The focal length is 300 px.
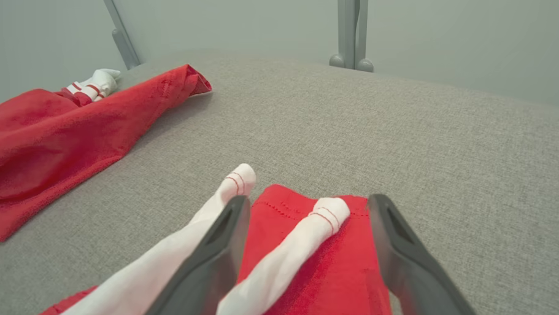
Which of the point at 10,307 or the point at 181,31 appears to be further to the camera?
the point at 181,31

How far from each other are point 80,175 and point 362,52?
1.912 ft

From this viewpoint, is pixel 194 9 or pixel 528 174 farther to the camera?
pixel 194 9

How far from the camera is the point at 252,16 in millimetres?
783

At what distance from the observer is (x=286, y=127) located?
26.7cm

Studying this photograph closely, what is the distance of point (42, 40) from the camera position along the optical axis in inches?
39.16

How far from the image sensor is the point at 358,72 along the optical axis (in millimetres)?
361

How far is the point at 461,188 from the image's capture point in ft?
0.616

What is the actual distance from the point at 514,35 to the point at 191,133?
53.2 cm

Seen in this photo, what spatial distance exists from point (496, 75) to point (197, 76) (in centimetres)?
52.0

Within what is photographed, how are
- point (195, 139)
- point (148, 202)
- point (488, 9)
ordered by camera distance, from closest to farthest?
point (148, 202)
point (195, 139)
point (488, 9)

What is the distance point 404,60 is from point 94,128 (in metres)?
0.570

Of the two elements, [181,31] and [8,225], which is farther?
[181,31]

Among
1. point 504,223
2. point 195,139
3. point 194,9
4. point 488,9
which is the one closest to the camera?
point 504,223

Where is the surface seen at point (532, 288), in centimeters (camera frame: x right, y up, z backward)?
(12.3, -6.4, -13.3)

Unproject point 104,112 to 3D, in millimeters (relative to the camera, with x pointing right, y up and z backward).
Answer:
(-139, 35, -250)

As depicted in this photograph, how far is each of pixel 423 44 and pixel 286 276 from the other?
1.925 feet

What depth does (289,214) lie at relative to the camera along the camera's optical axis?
0.589ft

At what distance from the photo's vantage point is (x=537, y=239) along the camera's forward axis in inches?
6.00

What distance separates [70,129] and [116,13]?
1079 millimetres

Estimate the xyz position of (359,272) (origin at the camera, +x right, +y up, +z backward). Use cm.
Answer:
(4.0, -5.7, -14.4)

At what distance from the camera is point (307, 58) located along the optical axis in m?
0.750

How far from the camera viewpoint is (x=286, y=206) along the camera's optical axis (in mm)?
186
